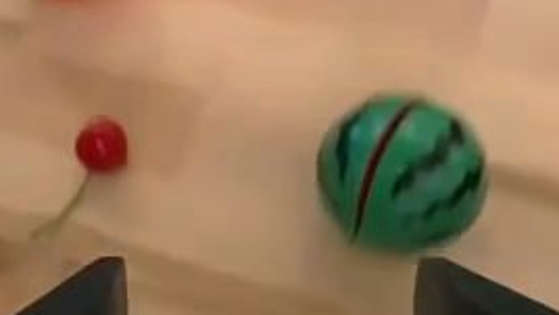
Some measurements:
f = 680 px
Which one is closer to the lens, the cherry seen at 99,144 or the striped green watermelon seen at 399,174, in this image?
striped green watermelon

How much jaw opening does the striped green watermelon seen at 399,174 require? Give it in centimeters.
6.1

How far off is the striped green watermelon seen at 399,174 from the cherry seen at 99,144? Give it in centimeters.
13.1

